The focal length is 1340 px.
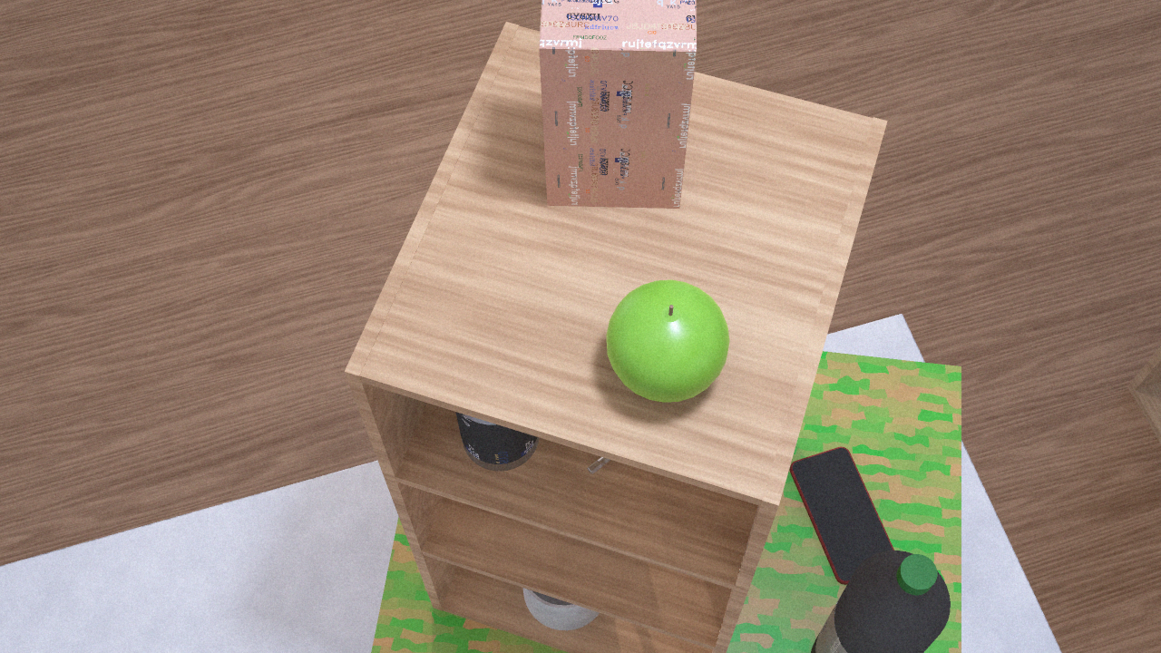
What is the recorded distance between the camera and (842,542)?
142.5cm

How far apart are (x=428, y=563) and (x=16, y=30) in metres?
2.061

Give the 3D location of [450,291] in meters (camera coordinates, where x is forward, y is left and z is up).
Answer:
(0.928, 0.090, 0.024)

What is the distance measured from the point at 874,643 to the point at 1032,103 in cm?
185.0

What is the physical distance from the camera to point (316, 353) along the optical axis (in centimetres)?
247.5

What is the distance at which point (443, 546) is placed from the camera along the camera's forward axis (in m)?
1.230

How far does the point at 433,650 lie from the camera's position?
138.3cm

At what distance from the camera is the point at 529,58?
102.2cm

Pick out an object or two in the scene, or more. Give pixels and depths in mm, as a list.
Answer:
- phone (840, 510): 1442 mm

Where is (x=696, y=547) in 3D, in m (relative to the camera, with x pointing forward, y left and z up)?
(1.035, -0.089, -0.170)

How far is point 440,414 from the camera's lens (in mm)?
1088

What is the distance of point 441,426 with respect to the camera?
42.65 inches

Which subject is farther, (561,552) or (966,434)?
(966,434)

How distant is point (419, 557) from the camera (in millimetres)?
1247

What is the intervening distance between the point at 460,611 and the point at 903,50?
1830 mm

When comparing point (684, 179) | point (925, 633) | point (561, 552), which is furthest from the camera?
point (561, 552)

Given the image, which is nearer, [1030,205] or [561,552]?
[561,552]

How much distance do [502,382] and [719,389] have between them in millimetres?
145
